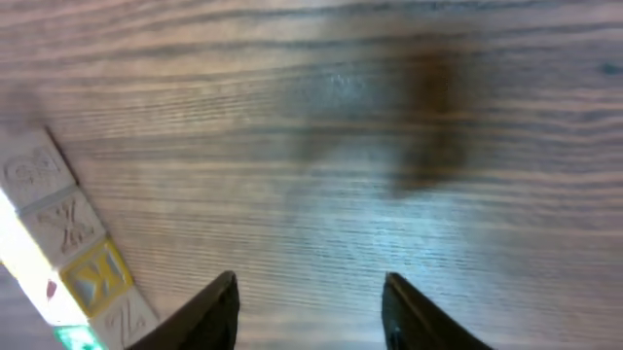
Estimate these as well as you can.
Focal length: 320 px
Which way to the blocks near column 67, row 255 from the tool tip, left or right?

left

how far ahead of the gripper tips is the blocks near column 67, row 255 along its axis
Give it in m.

0.044 m

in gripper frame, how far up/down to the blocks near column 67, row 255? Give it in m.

down by 0.024 m

